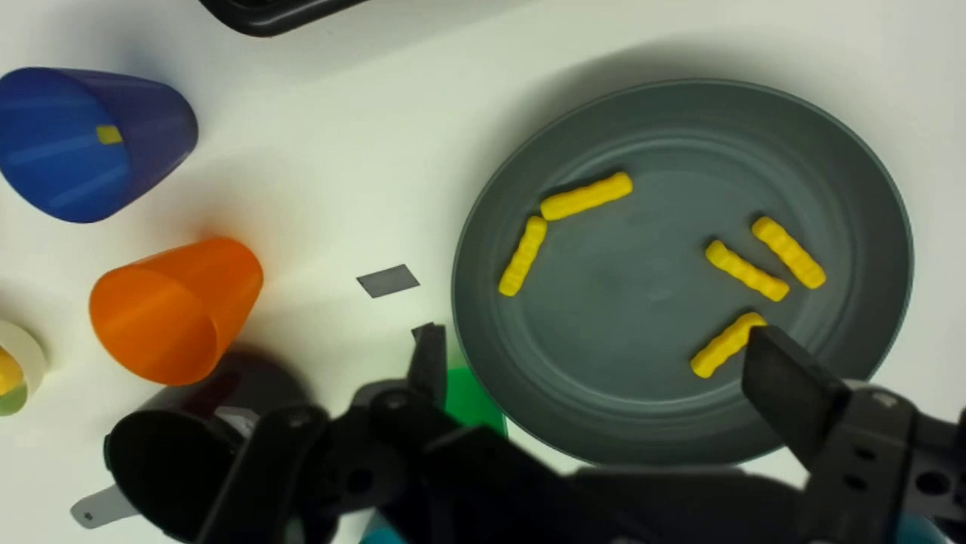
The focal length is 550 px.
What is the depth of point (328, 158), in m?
0.347
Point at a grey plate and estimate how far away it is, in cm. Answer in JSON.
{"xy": [733, 153], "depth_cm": 31.1}
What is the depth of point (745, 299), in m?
0.347
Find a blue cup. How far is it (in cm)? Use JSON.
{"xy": [65, 172], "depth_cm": 31.6}
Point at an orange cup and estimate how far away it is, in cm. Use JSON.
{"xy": [172, 301], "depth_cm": 37.4}
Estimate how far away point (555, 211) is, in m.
0.323
